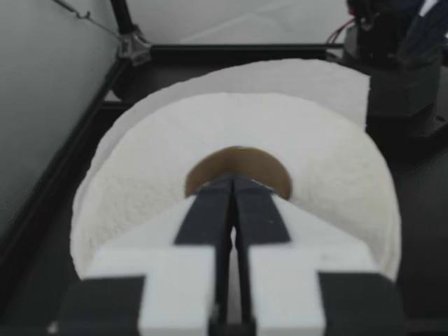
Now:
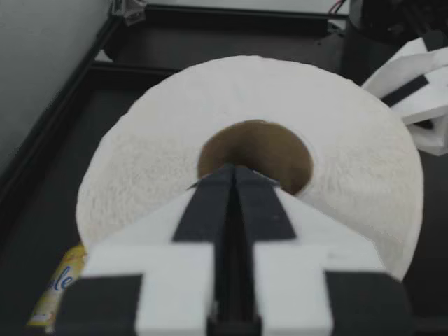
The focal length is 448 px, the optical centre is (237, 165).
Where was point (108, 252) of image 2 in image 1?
on the gripper
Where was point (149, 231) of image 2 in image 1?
on the gripper
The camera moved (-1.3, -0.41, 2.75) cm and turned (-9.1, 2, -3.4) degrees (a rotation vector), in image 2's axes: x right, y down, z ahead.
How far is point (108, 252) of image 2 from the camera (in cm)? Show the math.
In image 1: it moves with the camera, so can't triangulate
Depth ≈ 6.8 cm
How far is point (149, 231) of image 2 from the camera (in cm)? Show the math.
In image 1: it moves with the camera, so can't triangulate
Depth ≈ 7.5 cm
